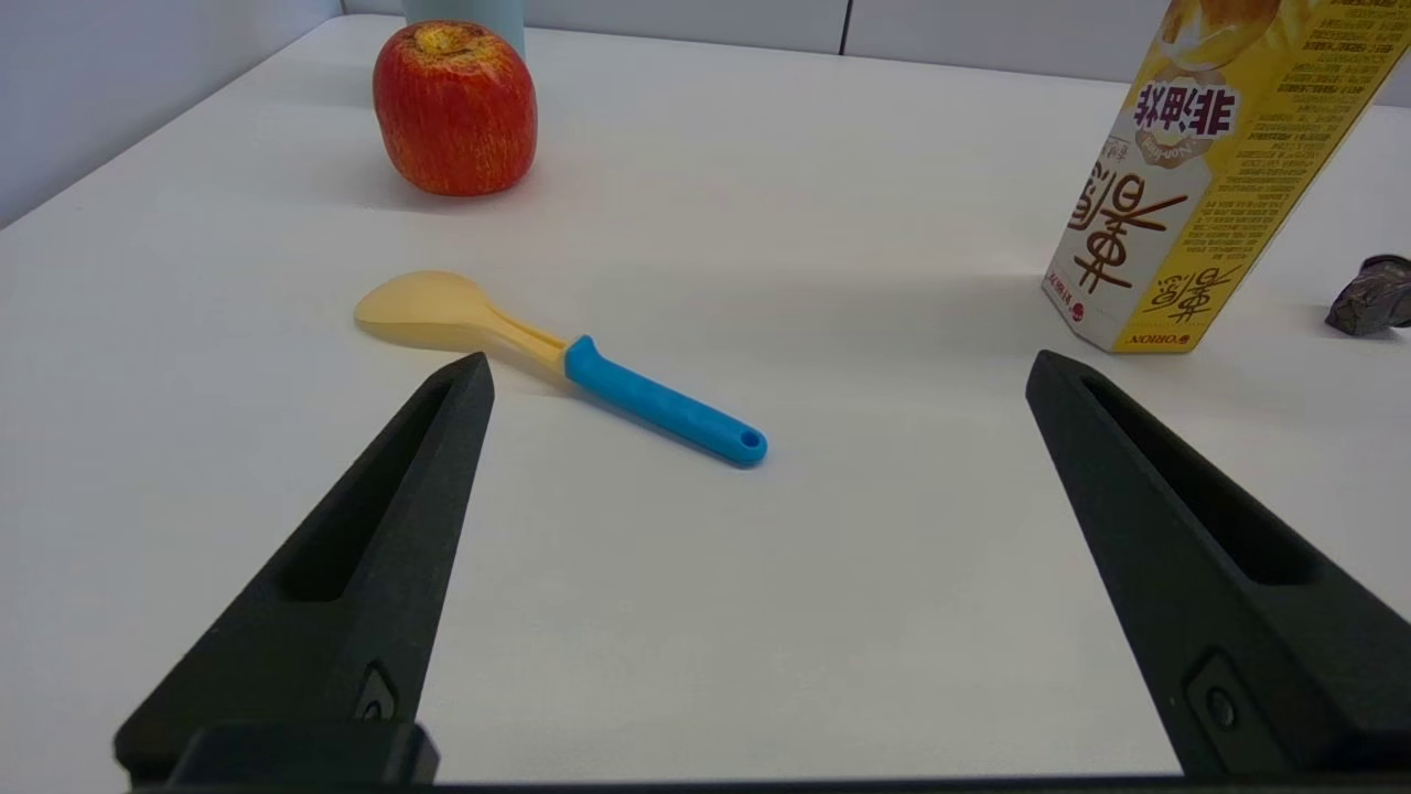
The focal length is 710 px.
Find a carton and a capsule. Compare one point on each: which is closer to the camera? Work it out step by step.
Carton: pixel (1203, 175), depth ≈ 25.2 cm
Capsule: pixel (1370, 297), depth ≈ 31.7 cm
Depths: 25.2 < 31.7
Closer: carton
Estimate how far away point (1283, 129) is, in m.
0.24
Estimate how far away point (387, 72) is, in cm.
32.0
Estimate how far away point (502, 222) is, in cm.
34.8
